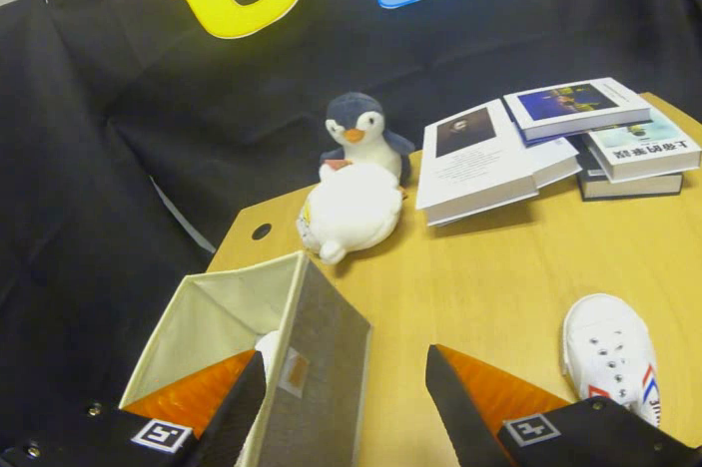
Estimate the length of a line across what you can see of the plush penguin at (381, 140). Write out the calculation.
Actual size: about 15.0 cm
Edge pixels: (329, 134), (414, 145)
Apparent size = sqrt((414 - 329)^2 + (145 - 134)^2) = 86 px
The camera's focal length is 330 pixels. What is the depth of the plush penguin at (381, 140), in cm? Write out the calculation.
Depth = focal length * actual size / apparent size = 330 * 15.0 / 86 = 57.6 cm
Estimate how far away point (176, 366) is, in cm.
32.1
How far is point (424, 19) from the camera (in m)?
0.56
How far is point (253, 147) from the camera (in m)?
0.86
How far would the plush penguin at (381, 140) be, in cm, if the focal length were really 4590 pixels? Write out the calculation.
Depth = focal length * actual size / apparent size = 4590 * 15.0 / 86 = 800.6 cm
